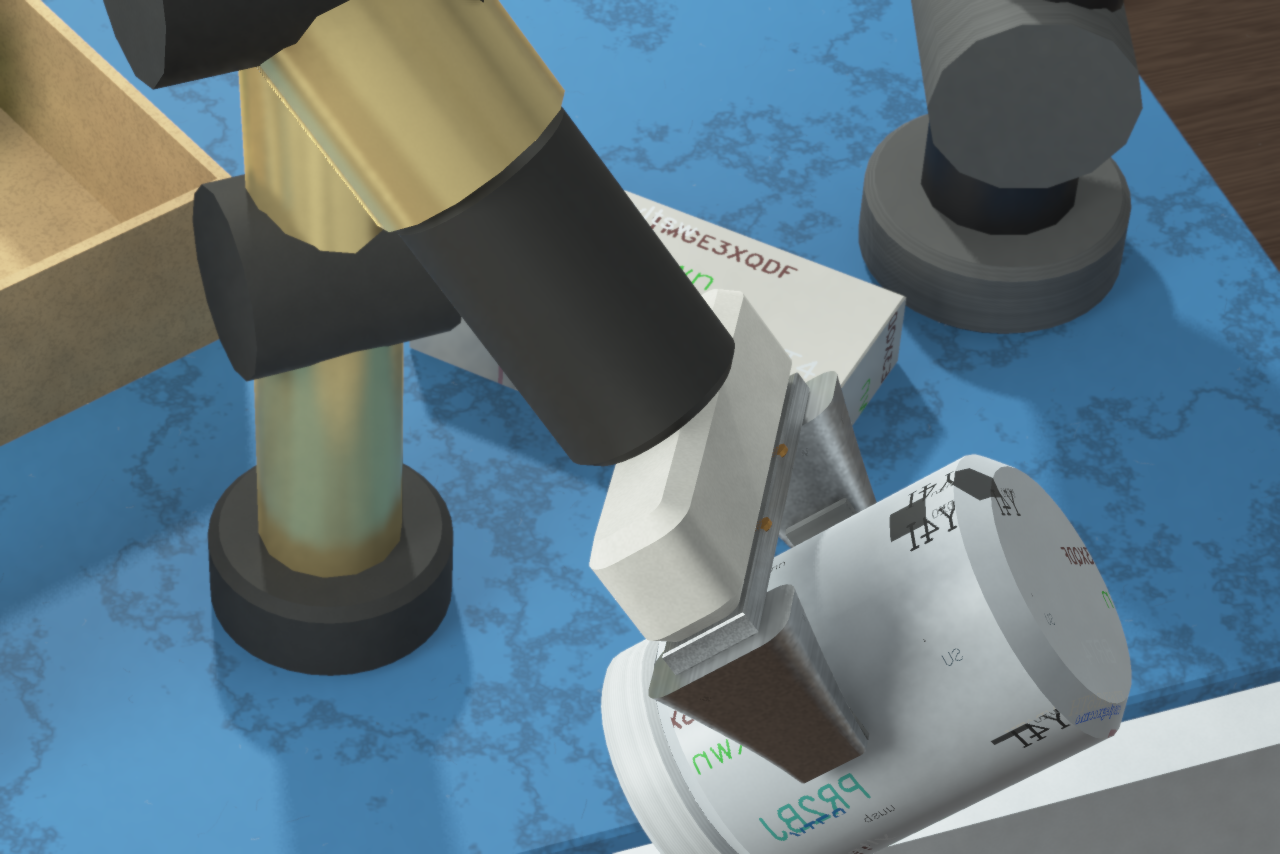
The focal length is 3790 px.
Prompt: Compared with the surface at (1032, 637), is the surface at (318, 529) closer to the camera? (yes/no)
Response: no

Prompt: Depth reading at the jar @ (921, 659)? Reply in plain English.
Response: I'd estimate 83.6 cm.

Prompt: Give me the depth of the surface at (95, 202). Reply in plain English.
Response: It's roughly 149.4 cm from the lens.

Prompt: Quick one: the surface at (669, 741) or the surface at (599, 476), which is farther out from the camera? Reply in plain English.
Response: The surface at (599, 476) is farther.

Prompt: how far away is the surface at (1145, 625) from the camera in this shot
Reply in plain English.
Response: It's 136.3 cm away.

Prompt: Not the pixel distance, the real one: how far is the surface at (599, 476) from the jar @ (921, 659)? Reply in plain English.
Response: Straight line: 57.4 cm.

Prompt: Calculate the distance from the surface at (318, 529) to the surface at (1032, 637). Reply in plain English.
Response: Straight line: 50.5 cm.

